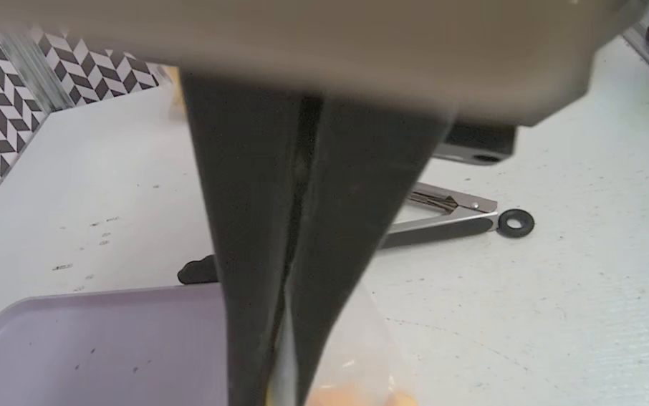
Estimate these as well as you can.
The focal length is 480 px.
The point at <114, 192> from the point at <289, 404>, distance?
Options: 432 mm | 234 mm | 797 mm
432 mm
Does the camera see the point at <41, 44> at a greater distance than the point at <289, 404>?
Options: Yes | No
Yes
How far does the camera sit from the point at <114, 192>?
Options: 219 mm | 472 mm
472 mm
